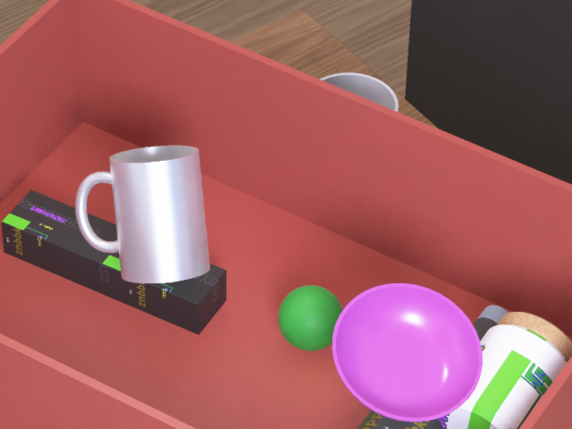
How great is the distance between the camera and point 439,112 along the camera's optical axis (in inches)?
105.90

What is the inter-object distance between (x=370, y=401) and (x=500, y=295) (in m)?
0.28

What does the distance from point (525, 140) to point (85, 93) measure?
48.3 centimetres

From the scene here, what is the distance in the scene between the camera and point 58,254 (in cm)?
222.1

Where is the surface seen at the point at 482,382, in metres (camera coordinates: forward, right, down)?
(1.989, 0.155, 0.133)

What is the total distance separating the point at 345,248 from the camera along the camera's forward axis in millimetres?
2273

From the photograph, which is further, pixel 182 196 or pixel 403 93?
pixel 403 93

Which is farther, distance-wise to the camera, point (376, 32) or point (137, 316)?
point (376, 32)

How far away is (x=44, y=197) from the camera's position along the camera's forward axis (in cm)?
225.7

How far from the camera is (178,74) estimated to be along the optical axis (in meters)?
2.27

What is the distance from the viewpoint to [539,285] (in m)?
2.18

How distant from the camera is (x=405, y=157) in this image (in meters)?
2.17

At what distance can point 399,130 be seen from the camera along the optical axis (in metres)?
2.16

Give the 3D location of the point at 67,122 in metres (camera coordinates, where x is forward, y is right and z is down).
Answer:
(2.361, -0.205, -0.086)

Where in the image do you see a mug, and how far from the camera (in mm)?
(153, 214), 2114 mm

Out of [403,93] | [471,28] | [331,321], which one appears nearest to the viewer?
[331,321]

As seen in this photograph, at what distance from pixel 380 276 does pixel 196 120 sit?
0.22 meters

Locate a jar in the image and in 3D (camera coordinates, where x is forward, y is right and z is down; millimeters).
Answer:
(512,373), at (1992, 179, 126)

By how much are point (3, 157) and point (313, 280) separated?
303 millimetres
